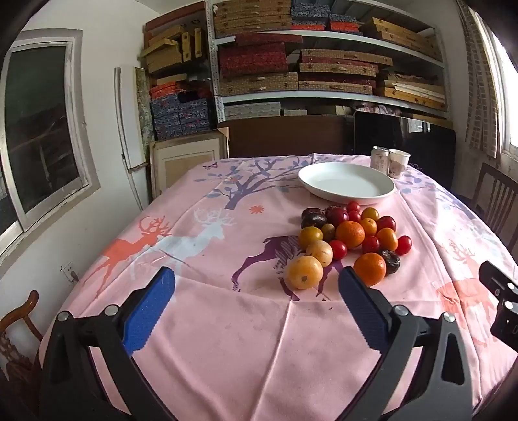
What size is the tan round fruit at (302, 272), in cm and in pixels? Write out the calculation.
Real span ≈ 4.6 cm
Edges: (285, 275), (323, 269)
Span in pixels = sqrt((323 - 285)^2 + (275 - 269)^2) = 38 px
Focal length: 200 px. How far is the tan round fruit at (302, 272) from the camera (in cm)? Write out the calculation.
Distance = focal length * real span / span in pixels = 200 * 4.6 / 38 = 24.2 cm
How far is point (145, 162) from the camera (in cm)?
140.4
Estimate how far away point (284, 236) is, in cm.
33.6
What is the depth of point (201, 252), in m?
0.315
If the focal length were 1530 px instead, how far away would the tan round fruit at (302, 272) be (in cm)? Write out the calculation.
Distance = focal length * real span / span in pixels = 1530 * 4.6 / 38 = 185.2 cm
